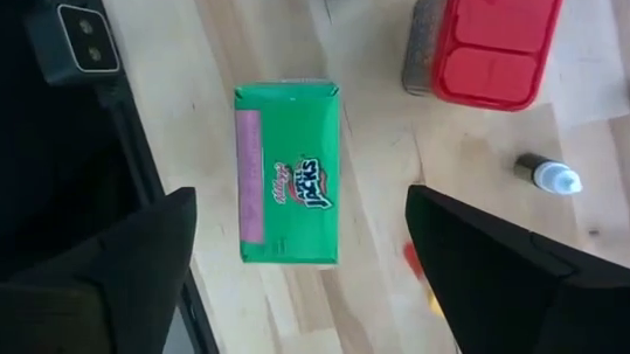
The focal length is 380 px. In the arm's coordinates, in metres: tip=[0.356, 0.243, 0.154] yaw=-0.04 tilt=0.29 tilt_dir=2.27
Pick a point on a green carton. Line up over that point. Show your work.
Green carton: pixel (288, 171)
Spot straight below the gripper: (320, 178)
Gap right in the image ~ -0.013 m
Gap up in the image ~ 0.002 m
Image right, in the arm's axes = (cos(yaw), sin(yaw)) = (cos(-0.04), sin(-0.04)) = (0.999, -0.040)
Image up, in the arm's axes = (-sin(yaw), cos(yaw)) = (0.040, 0.999)
Move = gap right * image right + gap up * image up = -0.013 * (0.999, -0.040) + 0.002 * (0.040, 0.999) = (-0.013, 0.003) m
New position = tip + move = (0.356, 0.243) + (-0.013, 0.003) = (0.343, 0.246) m
Distance to move = sqrt((-0.013)**2 + 0.003**2) = 0.013 m
Lined up to begin with (within 0.02 m)? 0.013 < 0.02, so yes
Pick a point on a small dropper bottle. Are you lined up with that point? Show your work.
Small dropper bottle: pixel (548, 174)
Spot straight below the gripper: (320, 178)
Gap right in the image ~ 0.126 m
Gap up in the image ~ -0.016 m
Image right, in the arm's axes = (cos(yaw), sin(yaw)) = (cos(-0.04), sin(-0.04)) = (0.999, -0.040)
Image up, in the arm's axes = (-sin(yaw), cos(yaw)) = (0.040, 0.999)
Move = gap right * image right + gap up * image up = 0.126 * (0.999, -0.040) + (-0.016) * (0.040, 0.999) = (0.125, -0.021) m
New position = tip + move = (0.356, 0.243) + (0.125, -0.021) = (0.481, 0.222) m
Distance to move = sqrt(0.125**2 + (-0.021)**2) = 0.127 m
Lined up (within 0.02 m)? 0.127 >= 0.02, so no
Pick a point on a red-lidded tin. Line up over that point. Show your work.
Red-lidded tin: pixel (484, 32)
Spot straight below the gripper: (320, 178)
Gap right in the image ~ 0.068 m
Gap up in the image ~ 0.059 m
Image right, in the arm's axes = (cos(yaw), sin(yaw)) = (cos(-0.04), sin(-0.04)) = (0.999, -0.040)
Image up, in the arm's axes = (-sin(yaw), cos(yaw)) = (0.040, 0.999)
Move = gap right * image right + gap up * image up = 0.068 * (0.999, -0.040) + 0.059 * (0.040, 0.999) = (0.070, 0.056) m
New position = tip + move = (0.356, 0.243) + (0.070, 0.056) = (0.426, 0.299) m
Distance to move = sqrt(0.070**2 + 0.056**2) = 0.090 m
Lined up to begin with (within 0.02 m)? 0.090 >= 0.02, so no
